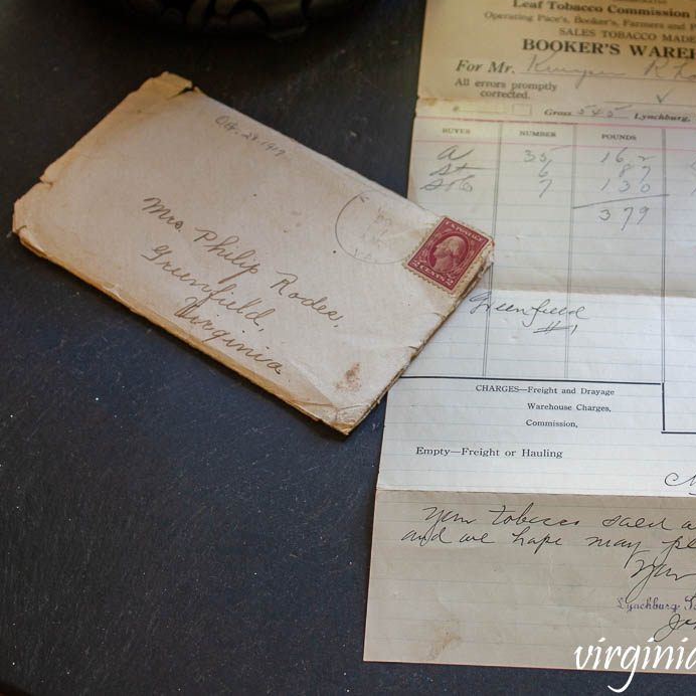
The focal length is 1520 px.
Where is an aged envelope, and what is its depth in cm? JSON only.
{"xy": [250, 246], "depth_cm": 55.2}
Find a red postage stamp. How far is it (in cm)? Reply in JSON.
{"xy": [448, 252], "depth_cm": 54.9}
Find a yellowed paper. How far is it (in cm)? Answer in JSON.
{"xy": [638, 315], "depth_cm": 54.4}
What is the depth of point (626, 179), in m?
0.569
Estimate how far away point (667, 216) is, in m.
0.561
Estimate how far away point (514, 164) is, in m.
0.572
